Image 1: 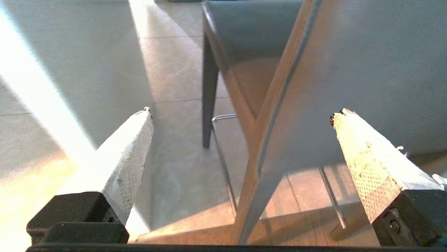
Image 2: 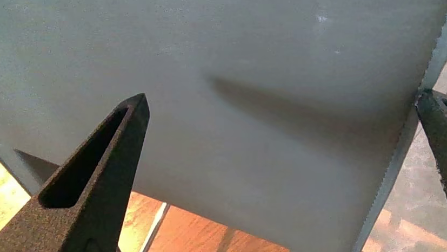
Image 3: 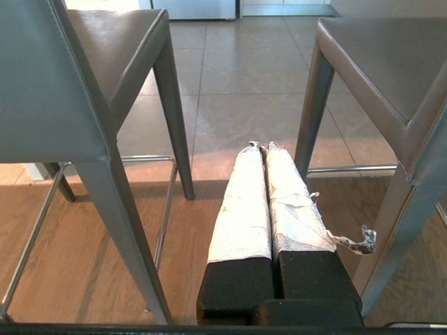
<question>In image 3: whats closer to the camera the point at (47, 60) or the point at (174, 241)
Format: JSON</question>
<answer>{"value": "point at (47, 60)"}</answer>
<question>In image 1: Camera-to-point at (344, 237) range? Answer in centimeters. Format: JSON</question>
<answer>{"value_cm": 73.3}</answer>
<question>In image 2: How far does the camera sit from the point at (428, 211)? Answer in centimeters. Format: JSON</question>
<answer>{"value_cm": 78.4}</answer>
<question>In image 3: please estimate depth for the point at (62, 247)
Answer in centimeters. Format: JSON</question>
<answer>{"value_cm": 87.1}</answer>
